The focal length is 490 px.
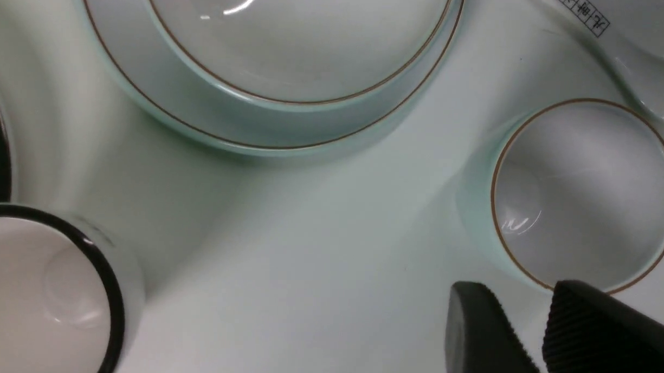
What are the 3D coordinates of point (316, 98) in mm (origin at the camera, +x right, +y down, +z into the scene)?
(-6, -34, 190)

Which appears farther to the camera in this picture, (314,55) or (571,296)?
(314,55)

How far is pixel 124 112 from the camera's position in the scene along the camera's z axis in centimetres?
23.1

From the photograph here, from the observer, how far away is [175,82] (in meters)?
0.217

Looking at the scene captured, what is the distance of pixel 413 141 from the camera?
0.801 feet

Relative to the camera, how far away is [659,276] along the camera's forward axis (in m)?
0.255

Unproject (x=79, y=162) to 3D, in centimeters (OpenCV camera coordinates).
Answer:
(-11.7, -1.1, 22.8)

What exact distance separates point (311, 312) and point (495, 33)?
16.7 cm

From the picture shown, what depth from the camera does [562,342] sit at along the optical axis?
105 mm

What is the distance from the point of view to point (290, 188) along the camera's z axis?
238 mm

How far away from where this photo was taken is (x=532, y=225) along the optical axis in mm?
243

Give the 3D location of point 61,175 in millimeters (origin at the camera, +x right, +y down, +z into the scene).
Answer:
(-125, -5, 227)

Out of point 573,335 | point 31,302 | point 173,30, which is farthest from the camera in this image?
point 31,302

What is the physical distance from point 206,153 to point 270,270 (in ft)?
0.209

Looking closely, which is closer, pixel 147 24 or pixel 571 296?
pixel 571 296

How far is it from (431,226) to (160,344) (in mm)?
142

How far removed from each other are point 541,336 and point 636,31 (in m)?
0.214

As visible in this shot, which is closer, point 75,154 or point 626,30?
point 75,154

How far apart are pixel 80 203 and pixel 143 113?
51 mm

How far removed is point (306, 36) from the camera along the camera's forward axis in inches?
9.06

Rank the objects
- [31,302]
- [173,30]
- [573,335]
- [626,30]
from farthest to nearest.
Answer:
[626,30] → [31,302] → [173,30] → [573,335]

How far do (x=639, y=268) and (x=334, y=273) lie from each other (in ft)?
0.415

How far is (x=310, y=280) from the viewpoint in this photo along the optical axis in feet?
0.779
